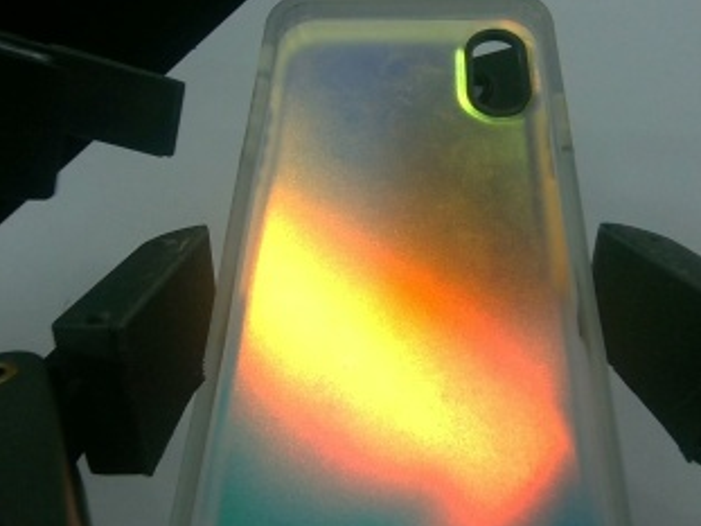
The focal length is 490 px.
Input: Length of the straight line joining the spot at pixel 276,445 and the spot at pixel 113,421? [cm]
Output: That's roughly 2.3 cm.
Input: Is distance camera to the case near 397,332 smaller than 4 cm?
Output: no
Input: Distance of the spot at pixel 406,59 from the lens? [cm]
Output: 11.0 cm.
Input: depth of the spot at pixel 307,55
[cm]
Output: Approximately 11.3 cm.
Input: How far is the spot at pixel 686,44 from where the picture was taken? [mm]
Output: The spot at pixel 686,44 sits about 228 mm away.
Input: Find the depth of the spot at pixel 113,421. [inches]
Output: Around 2.7 in.
